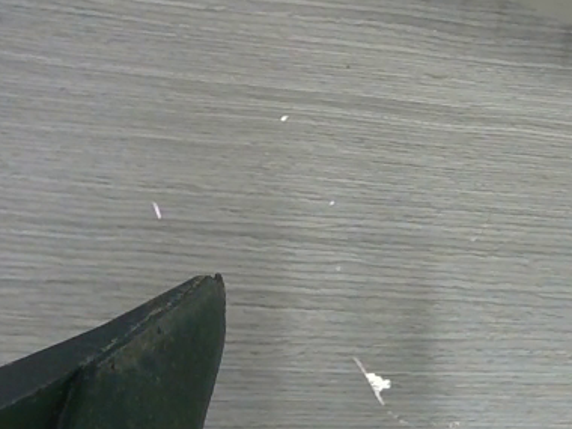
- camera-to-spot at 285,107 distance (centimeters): 30.9
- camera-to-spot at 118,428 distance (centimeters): 10.4
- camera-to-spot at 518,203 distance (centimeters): 29.7
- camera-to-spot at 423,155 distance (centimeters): 30.3
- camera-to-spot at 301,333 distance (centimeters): 28.6
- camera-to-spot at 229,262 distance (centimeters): 29.3
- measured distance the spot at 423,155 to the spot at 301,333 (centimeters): 10.0
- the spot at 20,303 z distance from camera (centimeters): 29.1
